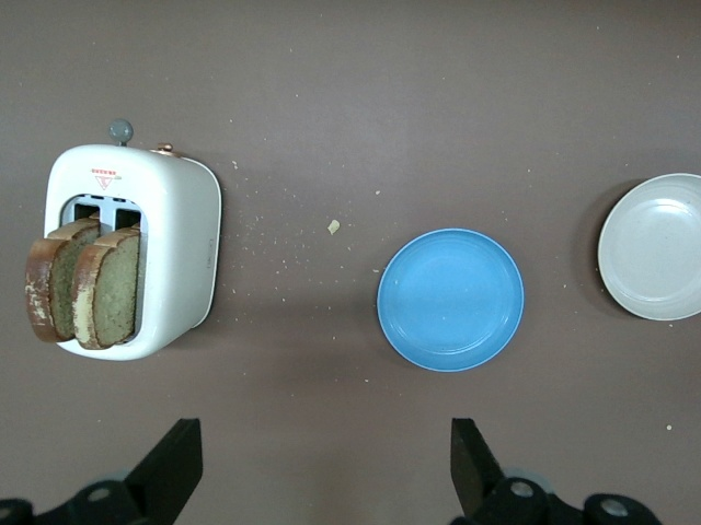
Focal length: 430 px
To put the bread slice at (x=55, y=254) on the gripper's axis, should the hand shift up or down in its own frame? up
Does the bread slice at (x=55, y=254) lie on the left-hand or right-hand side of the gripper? left
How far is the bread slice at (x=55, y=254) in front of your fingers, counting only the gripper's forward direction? around 0.203 meters
